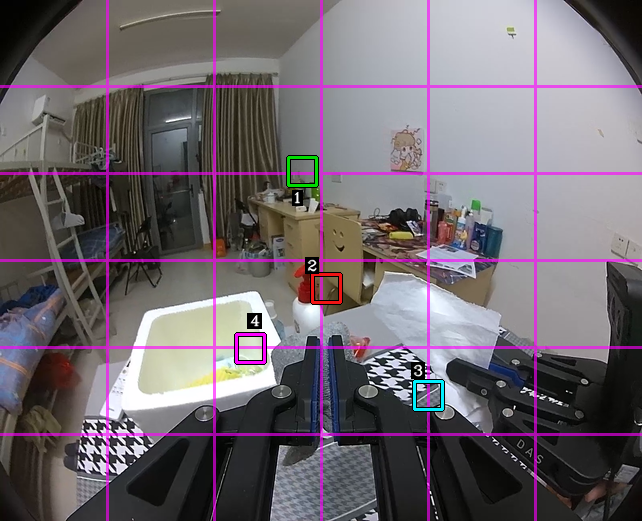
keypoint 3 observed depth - 35.3 centimeters
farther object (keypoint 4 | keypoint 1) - keypoint 1
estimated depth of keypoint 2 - 164.2 centimeters
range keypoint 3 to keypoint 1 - 299.0 centimeters
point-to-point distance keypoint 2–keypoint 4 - 130.6 centimeters
